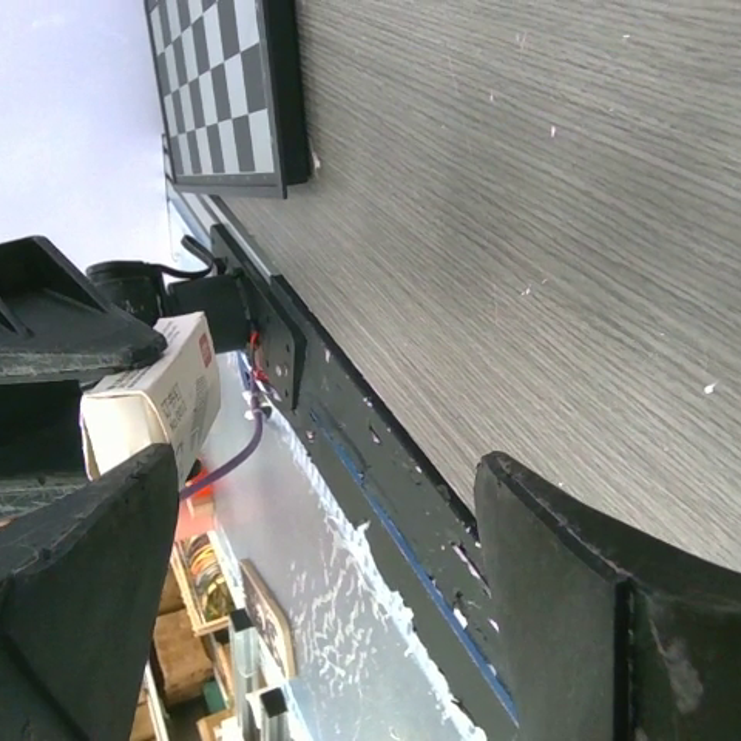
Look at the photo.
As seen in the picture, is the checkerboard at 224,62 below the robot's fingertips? no
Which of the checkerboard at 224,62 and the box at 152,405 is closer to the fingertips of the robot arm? box
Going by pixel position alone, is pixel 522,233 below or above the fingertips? above
